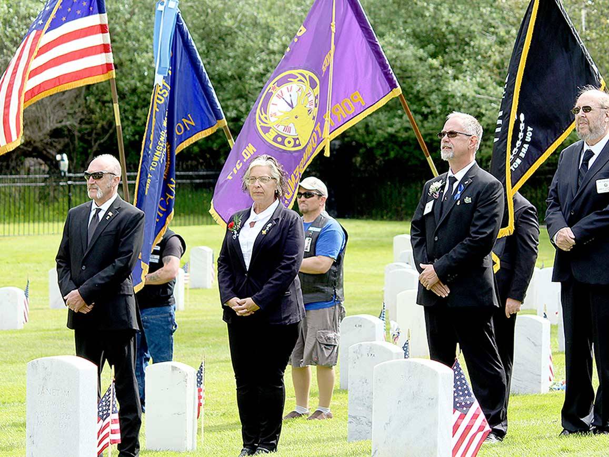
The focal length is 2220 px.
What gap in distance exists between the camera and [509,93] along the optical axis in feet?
57.4

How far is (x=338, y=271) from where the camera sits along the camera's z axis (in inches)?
760

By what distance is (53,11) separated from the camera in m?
20.1

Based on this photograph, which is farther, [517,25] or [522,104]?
[517,25]

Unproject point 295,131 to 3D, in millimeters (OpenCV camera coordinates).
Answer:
(-84, -911, 20781)

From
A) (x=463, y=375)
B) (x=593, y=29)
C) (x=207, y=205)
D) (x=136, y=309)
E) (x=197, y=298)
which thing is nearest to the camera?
(x=463, y=375)

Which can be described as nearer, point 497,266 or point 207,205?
point 497,266

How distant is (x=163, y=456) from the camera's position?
15658 mm

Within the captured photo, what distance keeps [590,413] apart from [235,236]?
2.69 m

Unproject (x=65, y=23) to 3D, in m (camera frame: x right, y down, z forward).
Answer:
(-2.18, -1.86, 20.21)

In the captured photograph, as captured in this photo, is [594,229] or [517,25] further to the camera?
[517,25]

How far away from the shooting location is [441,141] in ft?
48.4

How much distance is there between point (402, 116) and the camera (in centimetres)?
7468

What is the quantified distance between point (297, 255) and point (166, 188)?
5249 mm

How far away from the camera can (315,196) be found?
18.9 meters

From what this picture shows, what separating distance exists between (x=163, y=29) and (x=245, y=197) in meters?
1.77

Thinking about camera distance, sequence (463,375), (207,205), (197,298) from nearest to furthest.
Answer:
(463,375) < (197,298) < (207,205)

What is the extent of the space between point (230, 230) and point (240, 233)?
6.6 inches

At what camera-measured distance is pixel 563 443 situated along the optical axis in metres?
14.1

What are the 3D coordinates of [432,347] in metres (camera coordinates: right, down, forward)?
(0.86, 0.80, 14.88)

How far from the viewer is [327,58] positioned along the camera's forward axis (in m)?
20.9

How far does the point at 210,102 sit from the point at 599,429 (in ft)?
25.1

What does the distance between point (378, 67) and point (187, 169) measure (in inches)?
2258
